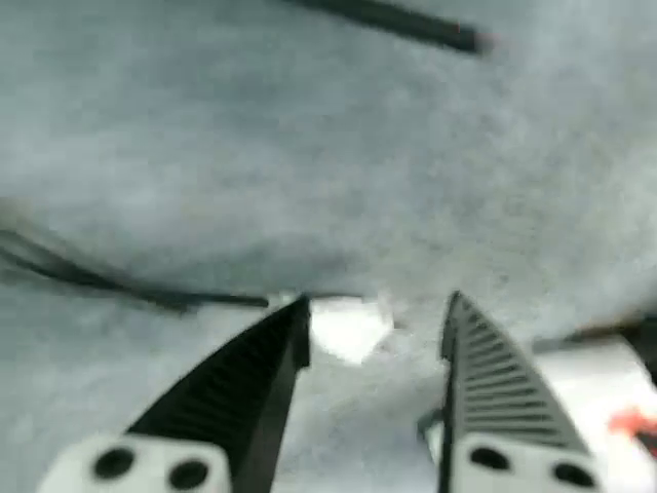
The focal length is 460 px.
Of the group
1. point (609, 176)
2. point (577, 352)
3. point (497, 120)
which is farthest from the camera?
point (577, 352)

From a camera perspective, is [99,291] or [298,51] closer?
[298,51]

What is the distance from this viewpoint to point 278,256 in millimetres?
147

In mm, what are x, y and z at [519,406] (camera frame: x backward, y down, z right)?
(-87, 29, 36)

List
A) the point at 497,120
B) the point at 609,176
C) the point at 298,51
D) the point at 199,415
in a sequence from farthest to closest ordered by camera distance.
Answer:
1. the point at 609,176
2. the point at 497,120
3. the point at 298,51
4. the point at 199,415

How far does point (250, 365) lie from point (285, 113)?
6.3 centimetres

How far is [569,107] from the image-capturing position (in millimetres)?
133

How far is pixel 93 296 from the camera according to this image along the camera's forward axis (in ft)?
0.470

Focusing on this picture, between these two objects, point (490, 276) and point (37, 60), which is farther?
point (490, 276)

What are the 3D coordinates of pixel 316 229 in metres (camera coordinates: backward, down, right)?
(-0.143, -0.006, -0.004)

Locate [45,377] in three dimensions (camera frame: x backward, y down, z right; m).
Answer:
(-0.161, 0.045, -0.098)

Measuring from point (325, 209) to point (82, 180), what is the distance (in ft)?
0.215

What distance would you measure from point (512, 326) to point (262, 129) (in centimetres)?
13.2

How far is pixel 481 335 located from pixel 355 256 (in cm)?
5.4

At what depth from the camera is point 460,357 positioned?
4.02 inches

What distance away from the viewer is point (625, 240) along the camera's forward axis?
17.2 centimetres

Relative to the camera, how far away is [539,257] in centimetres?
16.9

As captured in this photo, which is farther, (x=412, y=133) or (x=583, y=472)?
(x=412, y=133)

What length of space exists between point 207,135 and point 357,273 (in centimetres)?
6.8

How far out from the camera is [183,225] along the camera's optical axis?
13.4cm

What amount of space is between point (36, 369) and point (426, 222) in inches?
5.52

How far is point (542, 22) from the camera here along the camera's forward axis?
0.383 feet

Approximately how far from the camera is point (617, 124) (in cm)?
14.0
